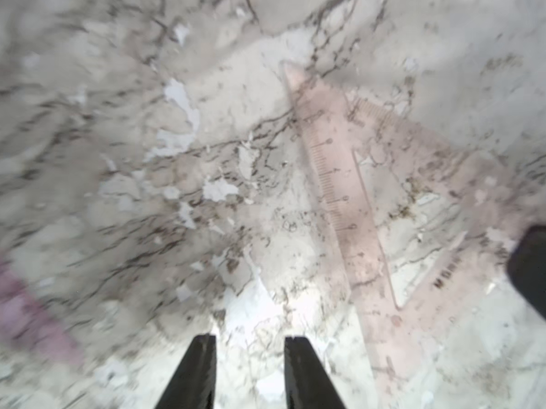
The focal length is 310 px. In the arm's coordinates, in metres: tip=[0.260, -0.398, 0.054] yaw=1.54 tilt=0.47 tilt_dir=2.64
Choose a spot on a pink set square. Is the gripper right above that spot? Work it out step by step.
Pink set square: at (342, 190)
Where the gripper would land: (231, 303)
Error right in the image ≈ 0.047 m
Error up in the image ≈ 0.042 m
Image right, in the arm's axes = (cos(yaw), sin(yaw)) = (cos(1.54), sin(1.54)) = (0.031, 1.000)
Image up, in the arm's axes = (-sin(yaw), cos(yaw)) = (-1.000, 0.031)
Move = error right · image right + error up · image up = 0.047 · (0.031, 1.000) + 0.042 · (-1.000, 0.031) = (-0.041, 0.048) m
New position = tip + move = (0.260, -0.398) + (-0.041, 0.048) = (0.219, -0.350) m
Length of the move = √((-0.041)² + 0.048²) = 0.063 m
Lined up (within 0.02 m)? 0.063 ≥ 0.02, so no
